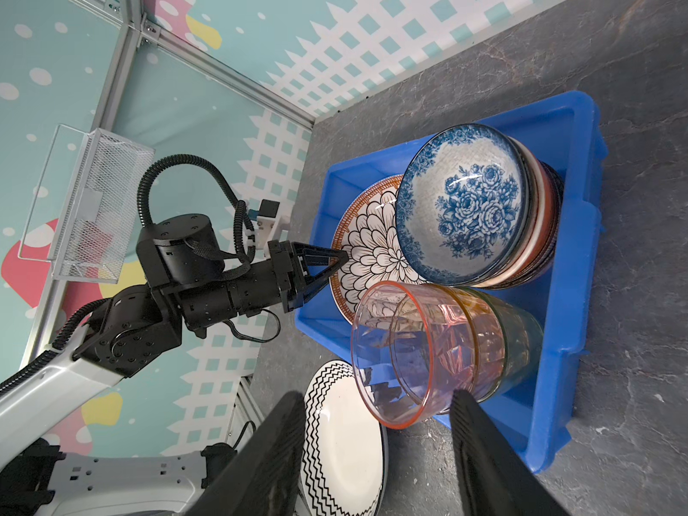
Where, left or right, would the blue plastic bin at pixel x=554, y=126 be in a left-right mirrored copy of the picture? Answer: left
As a diptych made by cutting this image in two, which panel shows the part of the blue plastic bin at pixel x=554, y=126, right or left? Answer: right
